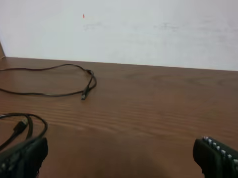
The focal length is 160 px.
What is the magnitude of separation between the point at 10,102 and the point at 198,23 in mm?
598

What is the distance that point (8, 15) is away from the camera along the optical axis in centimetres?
59.0

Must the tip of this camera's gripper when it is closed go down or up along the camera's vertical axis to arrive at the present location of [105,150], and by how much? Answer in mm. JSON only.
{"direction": "down", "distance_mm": 76}

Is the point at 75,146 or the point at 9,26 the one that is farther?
the point at 9,26

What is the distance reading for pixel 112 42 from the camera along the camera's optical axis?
0.59 metres

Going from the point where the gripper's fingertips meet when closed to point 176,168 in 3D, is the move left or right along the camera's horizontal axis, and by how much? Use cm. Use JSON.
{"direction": "right", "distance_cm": 9.2}

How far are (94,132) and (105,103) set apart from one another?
9.7 centimetres

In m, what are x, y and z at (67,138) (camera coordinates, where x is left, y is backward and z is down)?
(0.098, -0.310, 0.095)

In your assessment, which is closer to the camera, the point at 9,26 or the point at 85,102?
the point at 85,102

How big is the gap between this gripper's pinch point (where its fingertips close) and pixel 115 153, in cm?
20.2

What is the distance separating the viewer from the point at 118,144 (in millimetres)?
299

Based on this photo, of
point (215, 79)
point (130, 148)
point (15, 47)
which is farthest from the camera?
point (15, 47)

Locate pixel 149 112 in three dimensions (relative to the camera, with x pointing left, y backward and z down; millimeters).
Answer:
(-70, -376, 55)

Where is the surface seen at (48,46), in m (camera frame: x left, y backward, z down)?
(0.272, -0.629, -0.167)

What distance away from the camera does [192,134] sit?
0.32 m

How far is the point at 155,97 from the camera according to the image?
0.43 metres

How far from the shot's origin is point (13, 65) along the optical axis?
0.60 meters

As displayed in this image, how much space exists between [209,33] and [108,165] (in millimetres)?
517

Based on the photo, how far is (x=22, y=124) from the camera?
0.33 m

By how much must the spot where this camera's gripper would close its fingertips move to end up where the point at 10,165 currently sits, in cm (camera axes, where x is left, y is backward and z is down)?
(4.4, 3.1, -0.4)

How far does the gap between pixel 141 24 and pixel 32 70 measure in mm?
410

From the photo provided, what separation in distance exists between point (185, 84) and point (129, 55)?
22.7 cm

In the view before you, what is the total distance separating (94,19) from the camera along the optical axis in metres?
0.56

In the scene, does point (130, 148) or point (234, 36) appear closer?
point (130, 148)

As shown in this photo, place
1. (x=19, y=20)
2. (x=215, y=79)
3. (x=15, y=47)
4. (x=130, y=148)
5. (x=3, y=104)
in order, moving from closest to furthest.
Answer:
(x=130, y=148) < (x=3, y=104) < (x=215, y=79) < (x=19, y=20) < (x=15, y=47)

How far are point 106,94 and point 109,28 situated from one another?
259 millimetres

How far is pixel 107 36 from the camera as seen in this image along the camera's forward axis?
0.58 meters
